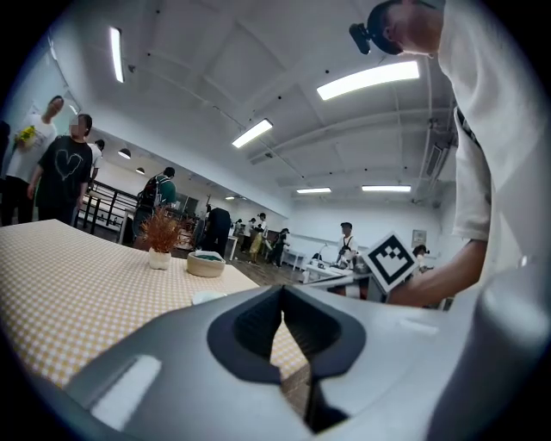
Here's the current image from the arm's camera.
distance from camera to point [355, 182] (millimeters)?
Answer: 3629 millimeters.
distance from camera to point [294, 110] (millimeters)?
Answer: 2199 millimeters.
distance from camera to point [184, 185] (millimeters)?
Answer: 4047 millimeters.
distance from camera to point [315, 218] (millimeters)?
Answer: 5058 millimeters.
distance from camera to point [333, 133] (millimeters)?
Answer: 2359 millimeters.
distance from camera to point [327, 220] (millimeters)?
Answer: 4773 millimeters.
